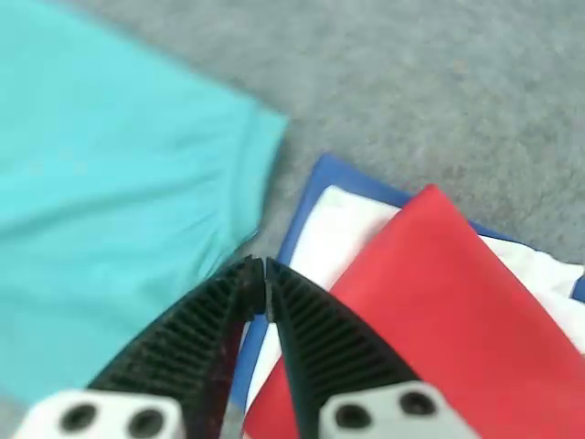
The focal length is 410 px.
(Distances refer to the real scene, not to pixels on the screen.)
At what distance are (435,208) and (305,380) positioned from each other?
12.9cm

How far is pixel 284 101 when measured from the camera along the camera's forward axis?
21.0cm

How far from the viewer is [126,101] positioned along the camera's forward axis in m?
0.20

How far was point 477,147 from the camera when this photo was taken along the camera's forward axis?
232mm

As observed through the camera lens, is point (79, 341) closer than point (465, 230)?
No

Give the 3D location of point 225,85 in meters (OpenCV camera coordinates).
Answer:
(-0.031, -0.063, 0.204)

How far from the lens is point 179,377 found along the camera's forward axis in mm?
85

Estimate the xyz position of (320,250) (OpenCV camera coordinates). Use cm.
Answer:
(1.6, 1.7, 20.1)

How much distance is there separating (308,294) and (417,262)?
0.322 ft

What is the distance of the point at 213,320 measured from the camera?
0.10 meters

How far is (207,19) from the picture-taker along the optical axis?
19.6 cm

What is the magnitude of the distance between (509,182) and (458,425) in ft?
0.67

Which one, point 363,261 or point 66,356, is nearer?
point 363,261

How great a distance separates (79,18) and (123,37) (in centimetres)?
2.0

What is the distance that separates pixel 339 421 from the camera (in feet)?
0.24

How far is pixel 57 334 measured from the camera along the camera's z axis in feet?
0.72

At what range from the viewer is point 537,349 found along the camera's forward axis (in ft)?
0.66

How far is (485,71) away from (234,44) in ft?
0.44

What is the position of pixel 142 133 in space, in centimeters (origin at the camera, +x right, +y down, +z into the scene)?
(-7.1, -3.9, 20.4)

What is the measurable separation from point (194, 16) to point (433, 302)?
17.5 centimetres
